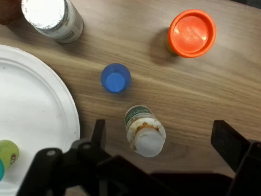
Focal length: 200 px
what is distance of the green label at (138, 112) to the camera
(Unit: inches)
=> The camera is 9.3 in from the green label at (138, 112).
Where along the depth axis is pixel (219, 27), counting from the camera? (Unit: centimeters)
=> Its depth is about 27.5 cm.
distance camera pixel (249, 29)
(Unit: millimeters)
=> Roughly 278 mm from the viewpoint.
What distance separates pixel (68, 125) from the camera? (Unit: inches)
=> That's 10.1 in.
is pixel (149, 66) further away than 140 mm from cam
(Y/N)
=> Y
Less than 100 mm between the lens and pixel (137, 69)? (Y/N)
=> N
